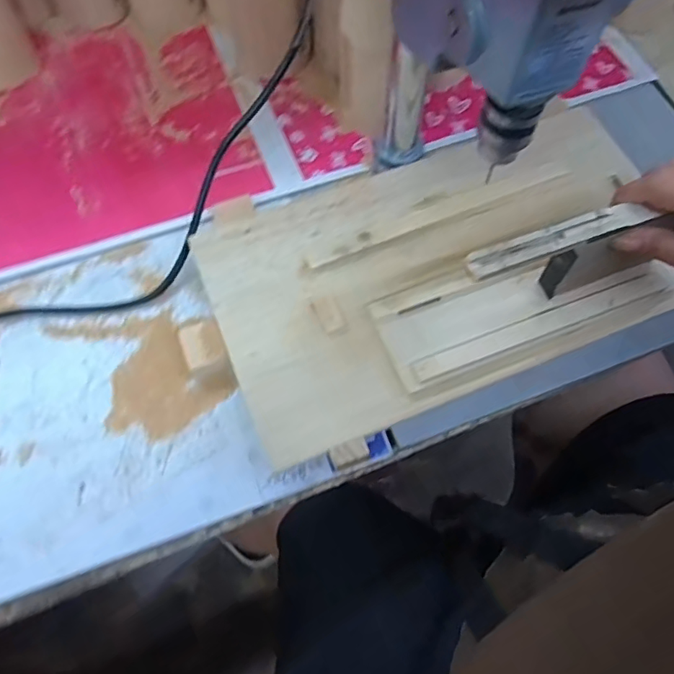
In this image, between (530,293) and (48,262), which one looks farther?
(48,262)

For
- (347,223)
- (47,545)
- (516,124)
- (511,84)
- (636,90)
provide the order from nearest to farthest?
(511,84) → (516,124) → (47,545) → (347,223) → (636,90)

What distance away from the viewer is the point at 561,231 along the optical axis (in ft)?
1.188

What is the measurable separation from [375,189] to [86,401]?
0.964 feet

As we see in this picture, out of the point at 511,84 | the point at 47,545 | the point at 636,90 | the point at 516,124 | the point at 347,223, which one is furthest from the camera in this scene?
the point at 636,90

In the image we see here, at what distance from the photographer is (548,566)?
0.375 meters

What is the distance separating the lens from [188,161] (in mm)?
536

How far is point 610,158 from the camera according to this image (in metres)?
0.491

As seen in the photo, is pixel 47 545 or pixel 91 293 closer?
pixel 47 545

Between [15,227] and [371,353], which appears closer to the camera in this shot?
[371,353]

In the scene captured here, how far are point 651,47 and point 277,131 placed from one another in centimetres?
43.5

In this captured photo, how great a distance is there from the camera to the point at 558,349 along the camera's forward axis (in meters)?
0.431

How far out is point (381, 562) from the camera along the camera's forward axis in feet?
1.571

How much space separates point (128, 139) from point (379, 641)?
20.11 inches

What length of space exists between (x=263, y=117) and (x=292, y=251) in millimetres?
185

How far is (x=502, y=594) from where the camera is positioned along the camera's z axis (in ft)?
1.247

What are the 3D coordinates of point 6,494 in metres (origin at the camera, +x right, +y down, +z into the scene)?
(-0.240, 0.115, 0.409)

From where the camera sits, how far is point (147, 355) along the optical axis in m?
0.456

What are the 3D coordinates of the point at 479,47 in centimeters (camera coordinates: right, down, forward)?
(7.0, -14.2, 27.2)

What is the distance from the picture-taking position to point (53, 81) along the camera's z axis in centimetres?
58.3

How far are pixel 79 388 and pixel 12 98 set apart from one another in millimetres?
337

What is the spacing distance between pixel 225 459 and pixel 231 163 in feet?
0.932

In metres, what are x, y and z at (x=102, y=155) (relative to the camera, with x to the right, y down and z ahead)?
(-0.227, -0.176, 0.545)
